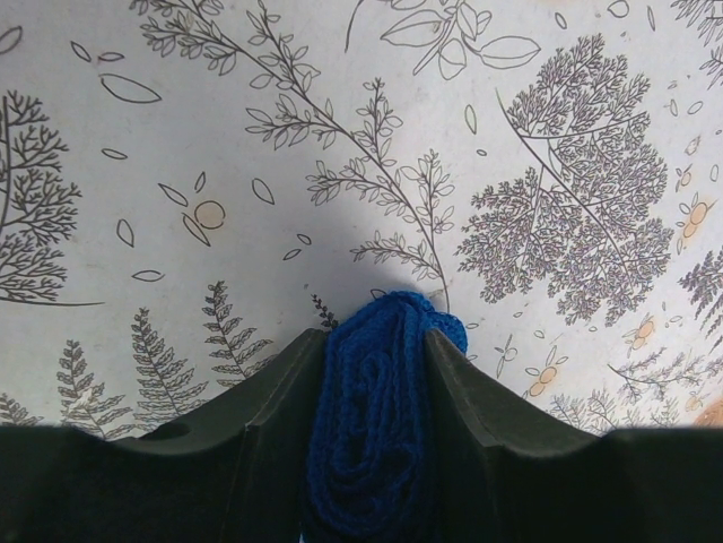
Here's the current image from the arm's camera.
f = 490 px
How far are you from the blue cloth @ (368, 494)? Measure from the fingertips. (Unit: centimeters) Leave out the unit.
4.5
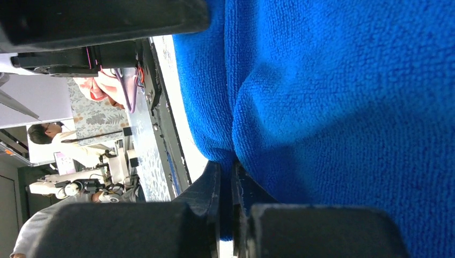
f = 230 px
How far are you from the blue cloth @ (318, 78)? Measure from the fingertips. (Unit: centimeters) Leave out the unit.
8.4
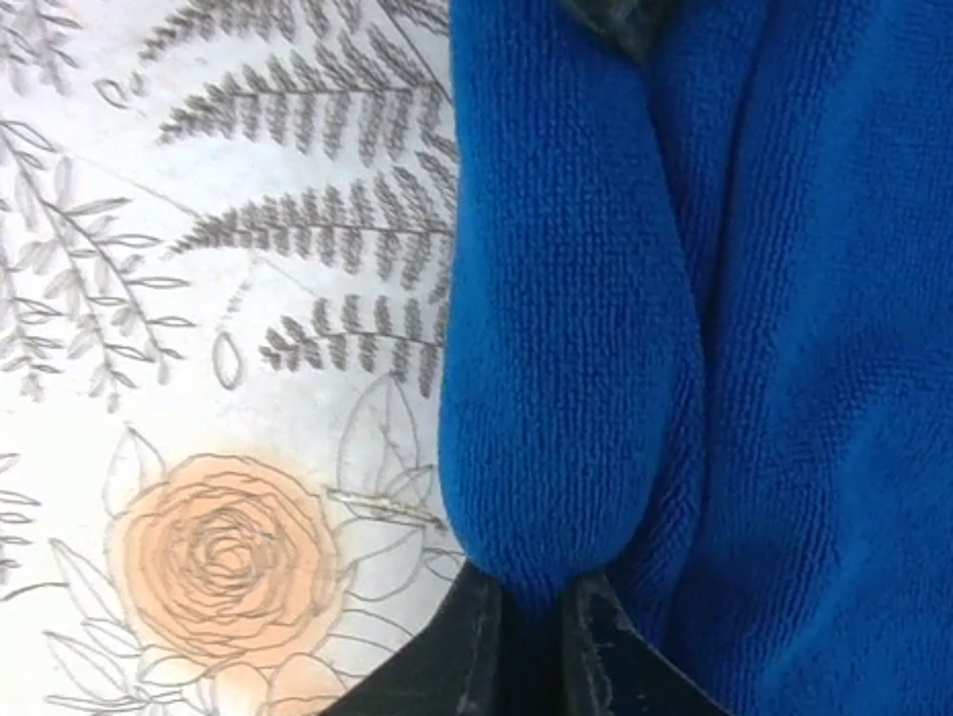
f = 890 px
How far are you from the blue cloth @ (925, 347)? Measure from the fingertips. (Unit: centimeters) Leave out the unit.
7.4
